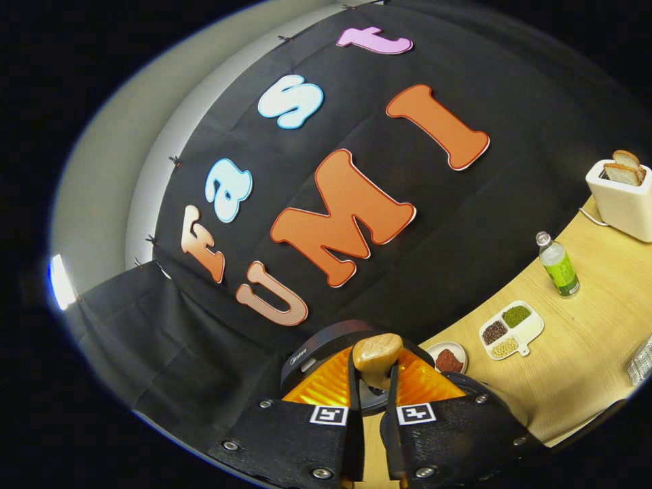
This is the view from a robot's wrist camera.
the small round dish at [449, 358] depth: 47.6 cm
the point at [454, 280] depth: 58.8 cm
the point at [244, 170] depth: 70.0 cm
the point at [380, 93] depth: 48.1 cm
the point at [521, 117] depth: 34.2 cm
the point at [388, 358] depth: 10.6 cm
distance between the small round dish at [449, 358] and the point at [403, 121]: 79.7 cm
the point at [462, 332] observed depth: 54.7 cm
